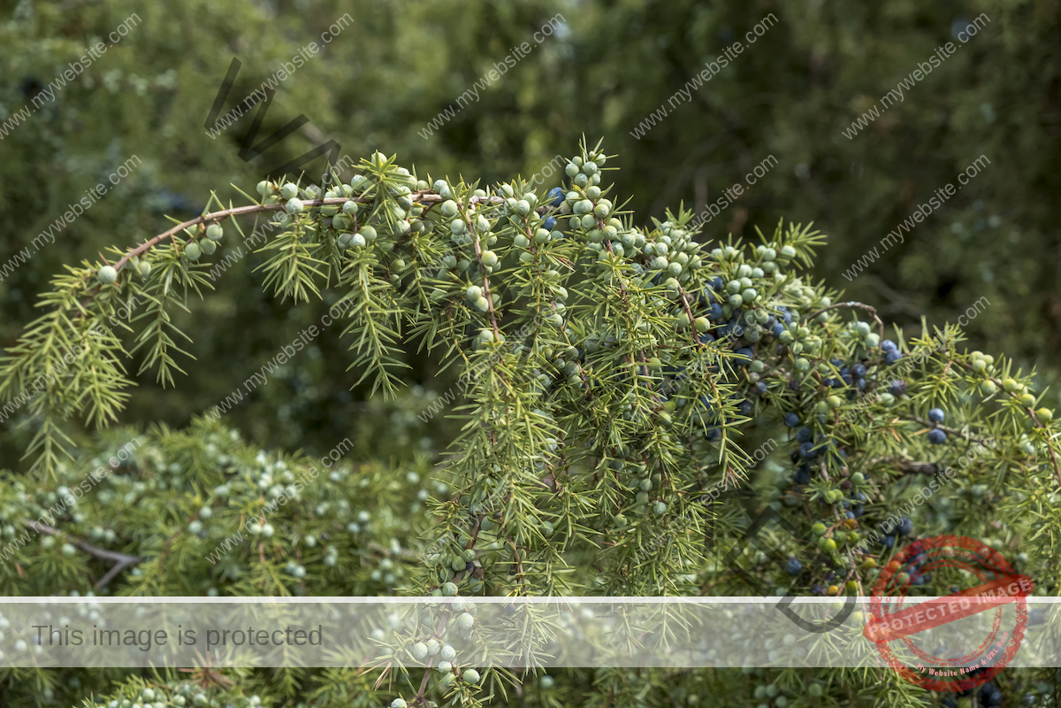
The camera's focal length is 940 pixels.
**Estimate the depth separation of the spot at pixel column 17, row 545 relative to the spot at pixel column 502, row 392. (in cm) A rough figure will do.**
18

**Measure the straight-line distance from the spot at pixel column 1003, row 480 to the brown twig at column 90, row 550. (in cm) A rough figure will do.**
52

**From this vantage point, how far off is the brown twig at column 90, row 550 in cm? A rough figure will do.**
57

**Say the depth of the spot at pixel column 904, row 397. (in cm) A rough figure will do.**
47

